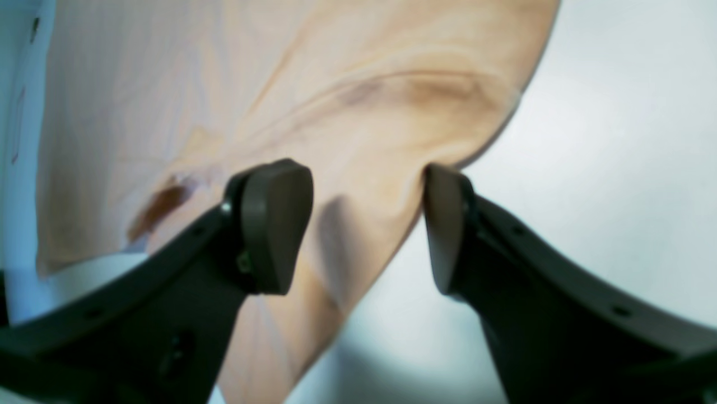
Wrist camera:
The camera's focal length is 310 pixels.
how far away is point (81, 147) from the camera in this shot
The distance between the lens and point (81, 147) is 13.7 inches.
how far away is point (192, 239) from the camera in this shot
The distance between the lens and point (192, 239) is 2.9 inches.
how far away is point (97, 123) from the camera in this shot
The distance between the lens and point (97, 123) is 12.9 inches.
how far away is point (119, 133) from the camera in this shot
The distance between the lens and point (119, 133) is 11.9 inches.
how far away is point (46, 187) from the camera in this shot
The distance between the lens and point (46, 187) is 15.7 inches.
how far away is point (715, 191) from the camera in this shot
The distance between the lens and point (715, 191) is 3.7 inches.
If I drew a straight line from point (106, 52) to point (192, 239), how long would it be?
Measured in 3D, the distance from point (106, 52) to point (192, 239) is 14.9 inches.
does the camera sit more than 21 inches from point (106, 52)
Nope
